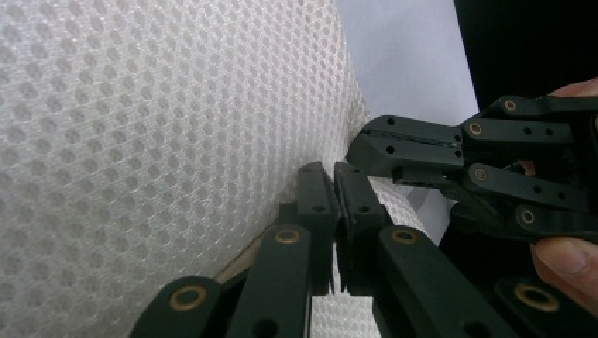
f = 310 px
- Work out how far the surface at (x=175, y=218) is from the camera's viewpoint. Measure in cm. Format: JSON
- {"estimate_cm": 7.2}
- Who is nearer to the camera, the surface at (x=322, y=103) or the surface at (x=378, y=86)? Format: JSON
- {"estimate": "surface at (x=322, y=103)"}
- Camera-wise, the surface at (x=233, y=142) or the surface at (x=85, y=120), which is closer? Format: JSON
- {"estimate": "surface at (x=85, y=120)"}
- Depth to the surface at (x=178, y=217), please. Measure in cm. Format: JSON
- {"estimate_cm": 7.2}
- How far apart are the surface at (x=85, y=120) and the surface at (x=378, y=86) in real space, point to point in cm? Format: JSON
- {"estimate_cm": 13.1}
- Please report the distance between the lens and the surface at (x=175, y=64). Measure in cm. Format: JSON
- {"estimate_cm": 7.4}
